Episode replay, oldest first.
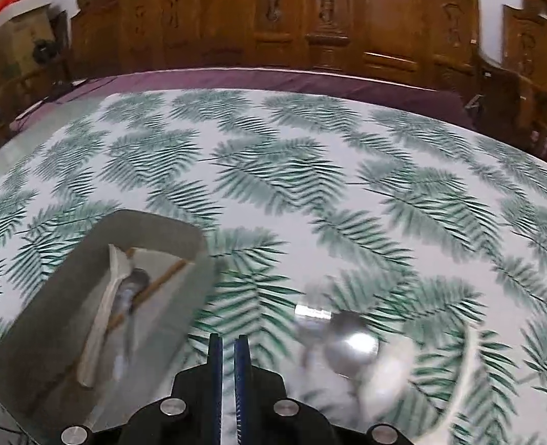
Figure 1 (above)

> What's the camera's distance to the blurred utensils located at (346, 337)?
22.0 cm.
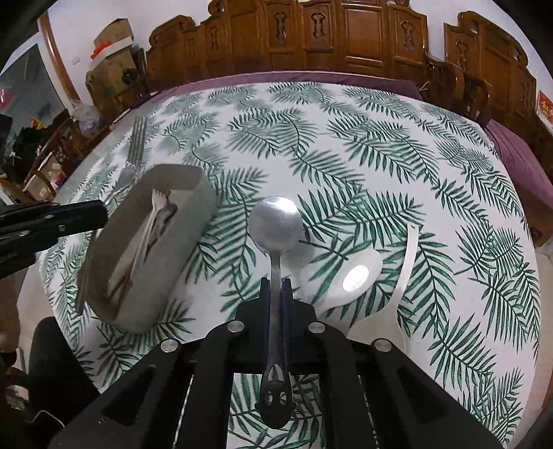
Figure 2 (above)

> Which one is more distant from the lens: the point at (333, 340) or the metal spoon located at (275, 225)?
The metal spoon located at (275, 225).
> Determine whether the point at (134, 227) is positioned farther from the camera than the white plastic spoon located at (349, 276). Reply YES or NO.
YES.
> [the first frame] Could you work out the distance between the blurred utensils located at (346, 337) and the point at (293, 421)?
16.2 cm.
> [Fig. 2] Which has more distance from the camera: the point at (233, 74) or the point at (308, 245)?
The point at (233, 74).
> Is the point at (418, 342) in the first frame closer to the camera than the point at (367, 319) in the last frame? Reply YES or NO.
NO.
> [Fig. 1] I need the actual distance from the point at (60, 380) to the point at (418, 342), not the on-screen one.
30.8 cm.
